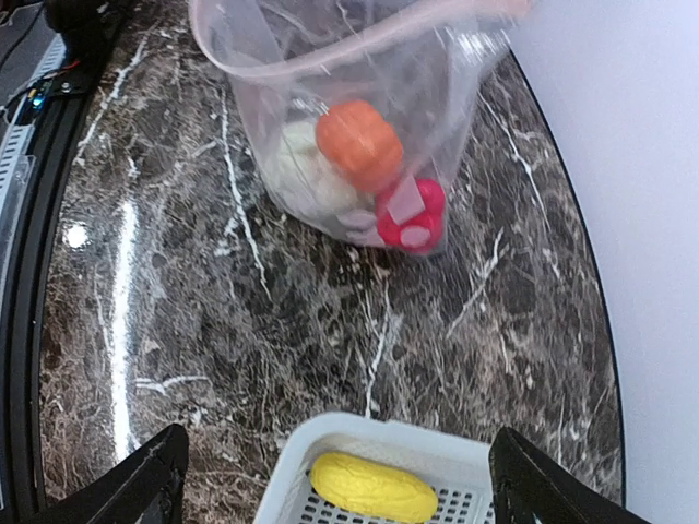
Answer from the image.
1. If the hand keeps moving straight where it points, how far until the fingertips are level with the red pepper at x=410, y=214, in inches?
9.5 in
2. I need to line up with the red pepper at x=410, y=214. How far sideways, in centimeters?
right 5.9 cm
